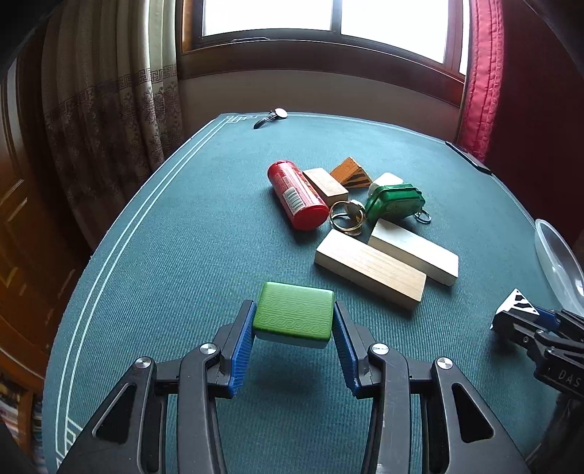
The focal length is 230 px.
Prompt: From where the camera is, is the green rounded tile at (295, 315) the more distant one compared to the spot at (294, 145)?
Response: No

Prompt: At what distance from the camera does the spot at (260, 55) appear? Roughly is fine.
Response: 0.52 m

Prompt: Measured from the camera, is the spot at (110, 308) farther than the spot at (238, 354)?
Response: Yes

